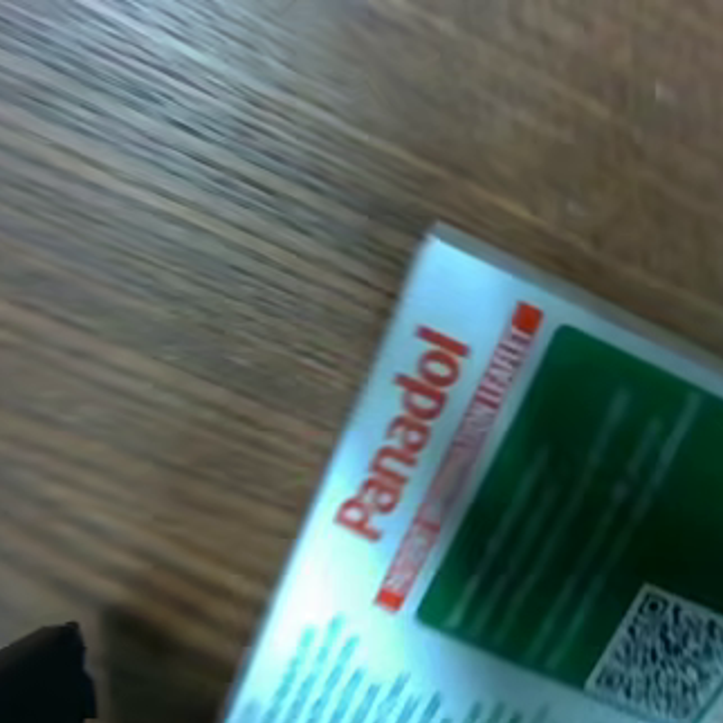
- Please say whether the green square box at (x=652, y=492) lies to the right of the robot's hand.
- yes
